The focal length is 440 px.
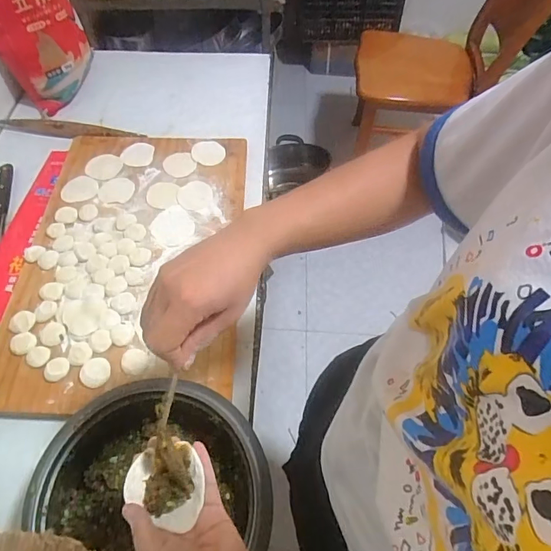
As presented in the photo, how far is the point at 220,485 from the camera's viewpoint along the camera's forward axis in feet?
1.770

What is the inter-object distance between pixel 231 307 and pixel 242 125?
77.7cm

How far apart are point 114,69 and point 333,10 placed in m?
1.342

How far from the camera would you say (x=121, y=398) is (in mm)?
522

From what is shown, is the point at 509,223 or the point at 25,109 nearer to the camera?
the point at 509,223

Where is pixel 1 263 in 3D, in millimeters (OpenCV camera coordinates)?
(-499, -22, 759)

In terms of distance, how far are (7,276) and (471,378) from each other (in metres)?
0.756

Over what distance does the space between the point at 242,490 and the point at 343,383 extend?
0.249 m

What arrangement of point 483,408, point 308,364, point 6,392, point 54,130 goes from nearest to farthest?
point 483,408 → point 6,392 → point 54,130 → point 308,364

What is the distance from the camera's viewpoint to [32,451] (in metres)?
0.596

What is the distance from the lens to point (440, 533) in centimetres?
30.6

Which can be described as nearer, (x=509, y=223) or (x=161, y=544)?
(x=509, y=223)

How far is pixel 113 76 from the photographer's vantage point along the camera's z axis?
1.063 meters

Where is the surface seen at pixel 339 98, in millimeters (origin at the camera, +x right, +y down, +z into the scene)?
(301, -848, 2055)

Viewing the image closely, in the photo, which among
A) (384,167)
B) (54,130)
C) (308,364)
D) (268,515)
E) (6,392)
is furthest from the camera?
(308,364)

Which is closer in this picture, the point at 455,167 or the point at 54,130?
the point at 455,167

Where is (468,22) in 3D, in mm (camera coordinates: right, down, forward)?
(982, -1297, 2218)

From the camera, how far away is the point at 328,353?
4.811ft

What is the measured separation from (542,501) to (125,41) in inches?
65.23

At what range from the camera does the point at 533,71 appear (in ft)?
0.961

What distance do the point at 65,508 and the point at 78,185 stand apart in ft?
1.855

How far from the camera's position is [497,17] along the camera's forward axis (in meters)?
1.531

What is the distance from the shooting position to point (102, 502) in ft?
1.680
